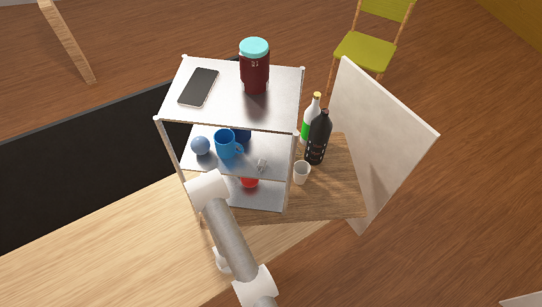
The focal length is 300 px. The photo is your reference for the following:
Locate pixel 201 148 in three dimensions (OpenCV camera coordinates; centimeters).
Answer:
(-23.4, -1.8, 99.4)

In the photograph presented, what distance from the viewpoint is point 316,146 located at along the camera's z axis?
1228 millimetres

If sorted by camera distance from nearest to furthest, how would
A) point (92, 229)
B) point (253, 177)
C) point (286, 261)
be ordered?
point (253, 177) → point (92, 229) → point (286, 261)

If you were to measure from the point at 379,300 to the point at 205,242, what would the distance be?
1.259 metres

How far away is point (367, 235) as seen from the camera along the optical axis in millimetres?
2040

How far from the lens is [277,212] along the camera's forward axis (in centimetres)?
120.2

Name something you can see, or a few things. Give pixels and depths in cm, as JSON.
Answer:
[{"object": "phone", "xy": [198, 87], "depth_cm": 85.7}, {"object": "ball", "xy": [200, 145], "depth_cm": 99.2}, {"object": "jar", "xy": [254, 65], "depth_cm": 76.7}, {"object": "mug", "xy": [226, 148], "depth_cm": 98.8}]

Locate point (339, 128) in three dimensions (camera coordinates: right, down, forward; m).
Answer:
(0.383, -0.138, 1.671)

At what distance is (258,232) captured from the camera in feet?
3.814

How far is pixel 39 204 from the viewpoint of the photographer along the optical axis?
4.681 ft

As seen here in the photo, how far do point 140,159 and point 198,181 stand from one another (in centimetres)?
104.6

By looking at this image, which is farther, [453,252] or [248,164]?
[453,252]

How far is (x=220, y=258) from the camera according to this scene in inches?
38.27

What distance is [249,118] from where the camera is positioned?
31.80 inches

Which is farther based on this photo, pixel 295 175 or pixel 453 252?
pixel 453 252

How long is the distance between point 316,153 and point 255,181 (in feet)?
0.941

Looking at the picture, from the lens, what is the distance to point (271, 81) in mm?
893

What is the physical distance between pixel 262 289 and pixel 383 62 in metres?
2.217
